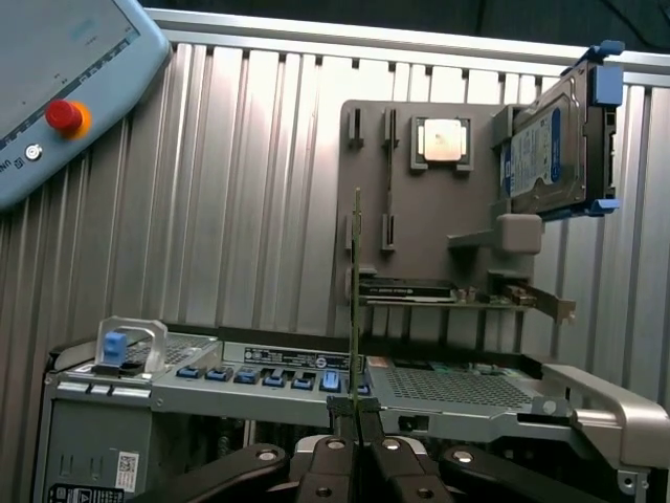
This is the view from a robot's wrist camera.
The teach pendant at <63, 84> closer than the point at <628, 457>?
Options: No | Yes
No
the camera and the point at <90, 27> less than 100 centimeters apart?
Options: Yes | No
Yes
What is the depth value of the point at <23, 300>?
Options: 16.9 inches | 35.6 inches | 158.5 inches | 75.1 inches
16.9 inches
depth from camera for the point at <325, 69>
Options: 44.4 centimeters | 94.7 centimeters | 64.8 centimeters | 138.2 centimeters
44.4 centimeters
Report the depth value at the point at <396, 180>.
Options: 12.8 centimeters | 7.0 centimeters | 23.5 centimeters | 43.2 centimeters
43.2 centimeters
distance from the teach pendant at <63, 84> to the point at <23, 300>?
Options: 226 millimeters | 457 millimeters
226 millimeters
